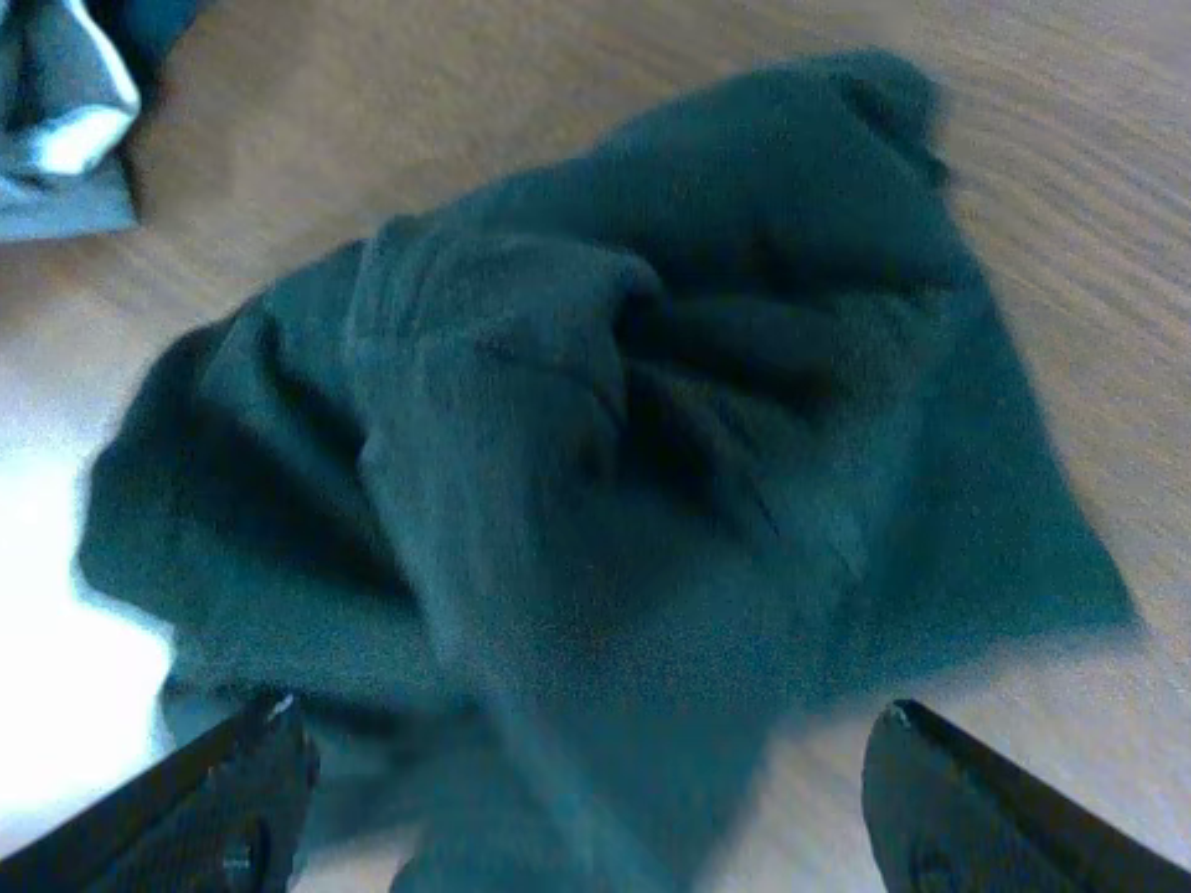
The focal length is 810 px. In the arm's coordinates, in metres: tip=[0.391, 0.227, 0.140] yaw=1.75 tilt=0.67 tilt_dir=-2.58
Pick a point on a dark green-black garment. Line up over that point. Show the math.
Dark green-black garment: at (596, 467)
Where the gripper would land: (694, 678)
Gap right in the image ≈ -0.017 m
Gap up in the image ≈ 0.043 m
Image right, in the arm's axes = (cos(yaw), sin(yaw)) = (cos(1.75), sin(1.75)) = (-0.178, 0.984)
Image up, in the arm's axes = (-sin(yaw), cos(yaw)) = (-0.984, -0.178)
Move = gap right × image right + gap up × image up = -0.017 × (-0.178, 0.984) + 0.043 × (-0.984, -0.178) = (-0.039, -0.024) m
Goal = tip + move = (0.391, 0.227) + (-0.039, -0.024) = (0.352, 0.203) m
Distance to move = √((-0.039)² + (-0.024)²) = 0.046 m
Already lined up (within 0.02 m)? 0.046 ≥ 0.02, so no
